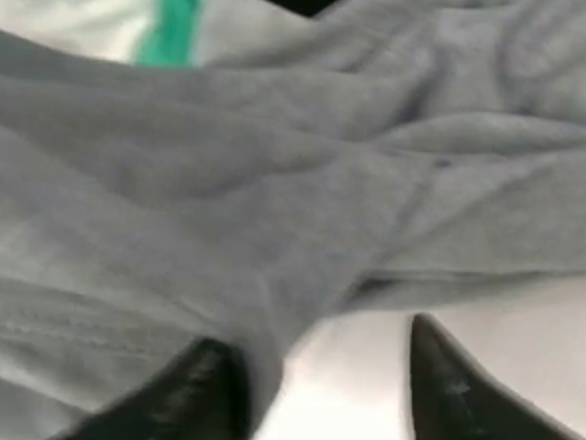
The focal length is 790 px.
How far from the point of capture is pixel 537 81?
0.911ft

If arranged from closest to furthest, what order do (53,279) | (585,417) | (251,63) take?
1. (53,279)
2. (585,417)
3. (251,63)

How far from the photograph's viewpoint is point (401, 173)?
263mm

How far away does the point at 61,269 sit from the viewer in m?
0.151

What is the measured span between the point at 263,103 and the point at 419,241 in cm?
7.4

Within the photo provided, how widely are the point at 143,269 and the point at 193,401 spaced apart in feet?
0.193

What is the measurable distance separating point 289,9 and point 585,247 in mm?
154

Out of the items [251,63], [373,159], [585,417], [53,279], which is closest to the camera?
[53,279]

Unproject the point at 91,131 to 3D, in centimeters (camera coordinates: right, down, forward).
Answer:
(-5.1, -2.3, 20.2)

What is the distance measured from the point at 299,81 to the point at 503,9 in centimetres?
8.1

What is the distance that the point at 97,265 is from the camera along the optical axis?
15.2 cm

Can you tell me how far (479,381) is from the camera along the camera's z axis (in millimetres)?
107

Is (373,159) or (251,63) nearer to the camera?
(373,159)

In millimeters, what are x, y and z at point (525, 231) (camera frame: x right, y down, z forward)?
(80, 4, 266)

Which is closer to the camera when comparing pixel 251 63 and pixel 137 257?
pixel 137 257

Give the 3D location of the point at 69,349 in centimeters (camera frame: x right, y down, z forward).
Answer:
(-4.3, 2.5, 15.5)

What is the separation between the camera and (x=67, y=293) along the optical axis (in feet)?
0.498

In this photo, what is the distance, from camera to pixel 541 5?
0.277m

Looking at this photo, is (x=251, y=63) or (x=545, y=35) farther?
(x=251, y=63)

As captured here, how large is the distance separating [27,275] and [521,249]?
17.5cm

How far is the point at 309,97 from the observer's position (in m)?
0.288

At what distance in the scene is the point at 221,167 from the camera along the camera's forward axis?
23.1 centimetres

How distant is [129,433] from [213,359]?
29 mm
